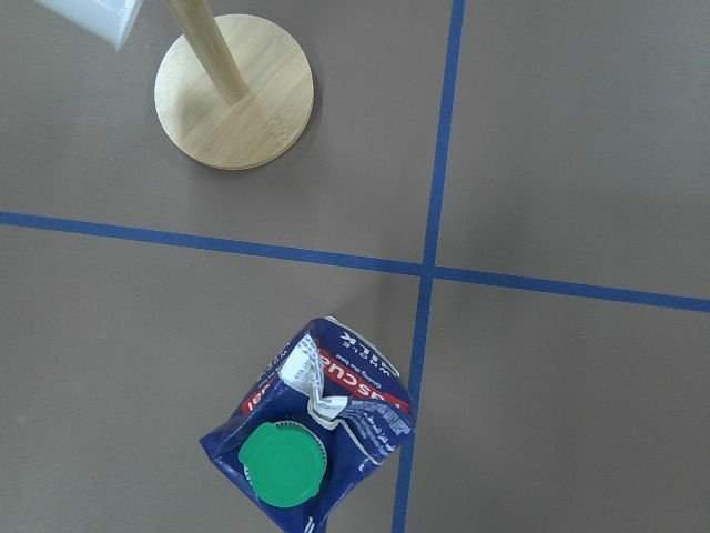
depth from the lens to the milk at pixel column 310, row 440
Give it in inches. 8.3
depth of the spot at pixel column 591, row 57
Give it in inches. 16.8
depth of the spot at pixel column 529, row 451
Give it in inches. 15.7
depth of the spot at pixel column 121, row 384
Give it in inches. 15.9
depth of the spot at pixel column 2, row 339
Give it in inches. 16.1
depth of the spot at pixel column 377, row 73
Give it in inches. 16.8
